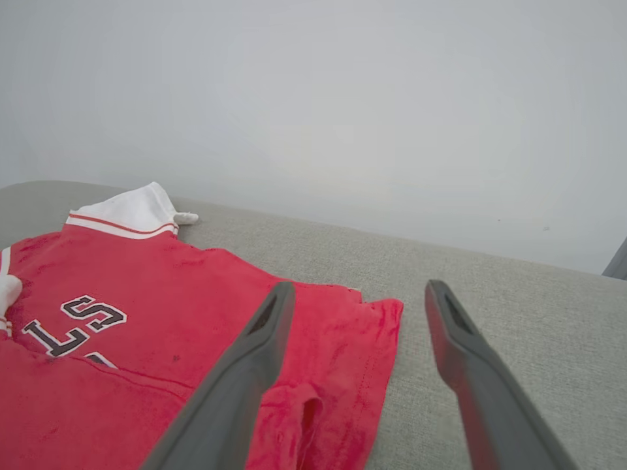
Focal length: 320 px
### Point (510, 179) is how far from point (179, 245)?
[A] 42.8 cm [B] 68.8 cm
[A]

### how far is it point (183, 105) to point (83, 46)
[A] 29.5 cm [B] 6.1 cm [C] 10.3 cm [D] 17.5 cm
[D]

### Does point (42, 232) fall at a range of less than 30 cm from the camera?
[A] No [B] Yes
[A]

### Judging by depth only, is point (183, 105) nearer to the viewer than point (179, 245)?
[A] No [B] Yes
[A]

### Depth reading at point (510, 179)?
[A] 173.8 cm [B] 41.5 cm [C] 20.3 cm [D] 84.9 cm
[B]

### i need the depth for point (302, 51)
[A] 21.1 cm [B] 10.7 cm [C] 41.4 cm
[C]

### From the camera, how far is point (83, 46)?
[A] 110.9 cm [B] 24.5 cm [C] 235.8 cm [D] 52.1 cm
[D]

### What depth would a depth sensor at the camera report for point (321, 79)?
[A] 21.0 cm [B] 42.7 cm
[B]

